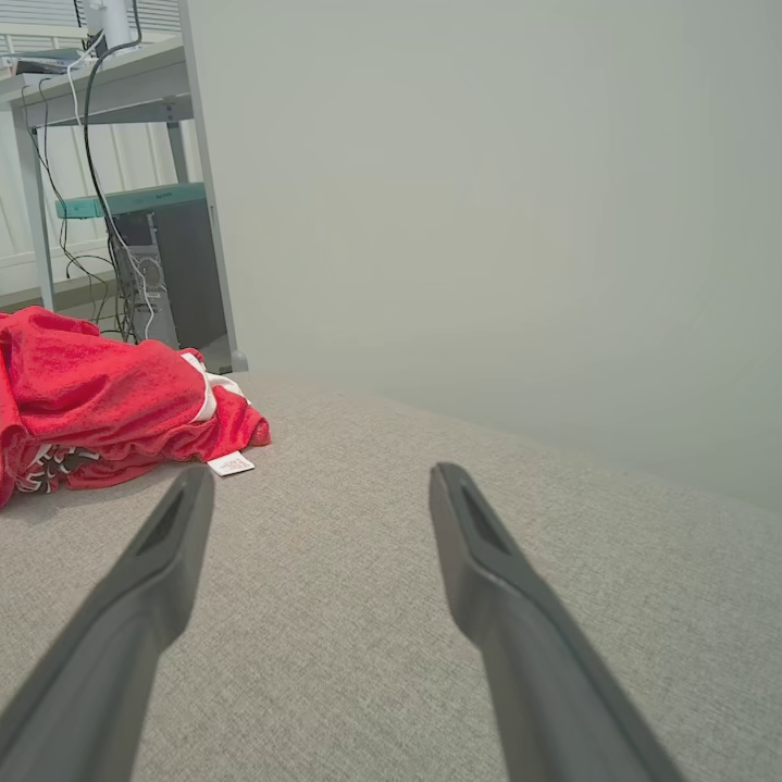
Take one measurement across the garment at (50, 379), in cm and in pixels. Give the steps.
Real span ≈ 12.8 cm
Edge pixels: (30, 307), (81, 488)
Span in pixels = √((81 − 30)² + (488 − 307)²) = 188 px
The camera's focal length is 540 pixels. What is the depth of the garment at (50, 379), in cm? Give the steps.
Depth = focal length × real span ÷ span in pixels = 540 × 12.8 ÷ 188 = 36.8 cm
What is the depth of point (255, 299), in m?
0.932
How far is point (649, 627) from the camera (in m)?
0.228
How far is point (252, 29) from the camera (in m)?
0.720
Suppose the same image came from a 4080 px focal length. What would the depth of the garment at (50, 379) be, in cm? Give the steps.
Depth = focal length × real span ÷ span in pixels = 4080 × 12.8 ÷ 188 = 277.8 cm
